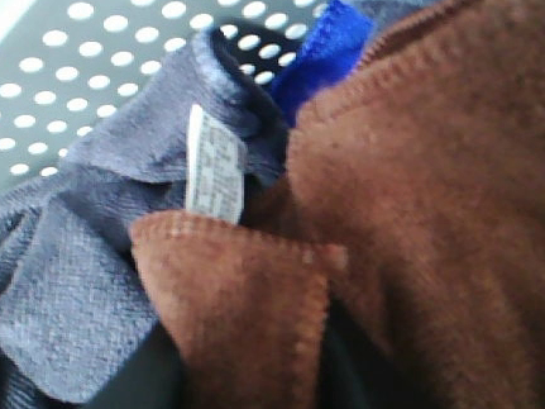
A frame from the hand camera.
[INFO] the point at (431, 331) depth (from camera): 0.11 meters.
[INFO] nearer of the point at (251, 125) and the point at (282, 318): The point at (282, 318).
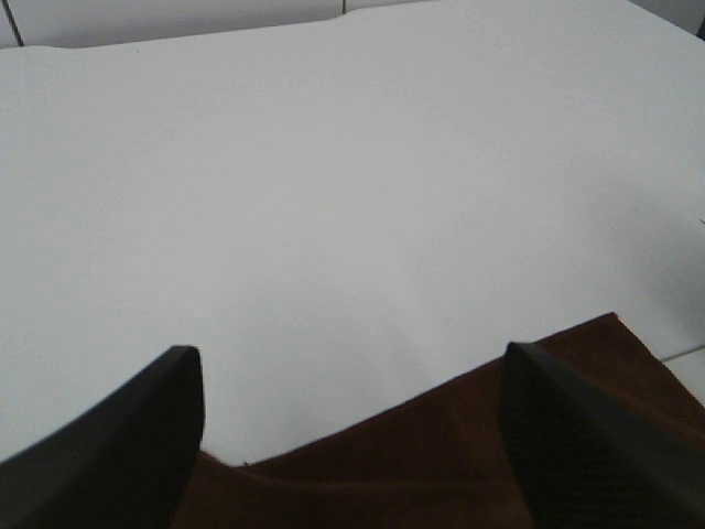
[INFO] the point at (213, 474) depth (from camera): 0.29 meters.
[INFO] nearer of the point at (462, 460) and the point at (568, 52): The point at (462, 460).
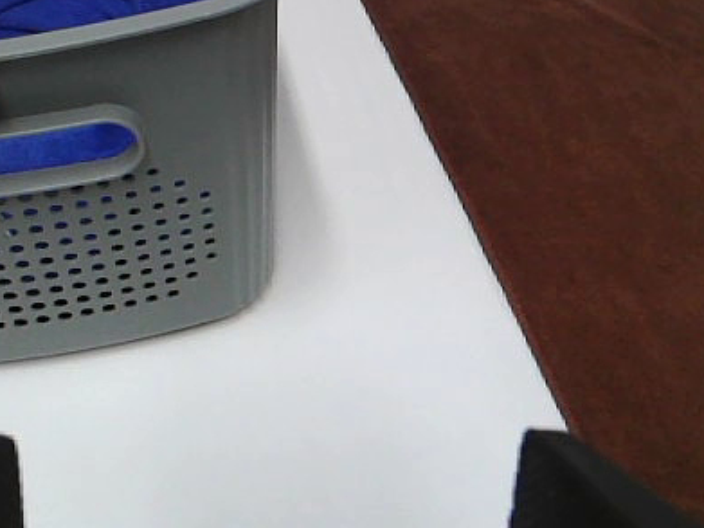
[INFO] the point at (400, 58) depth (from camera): 0.61 meters.
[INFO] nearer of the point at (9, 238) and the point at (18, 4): The point at (9, 238).
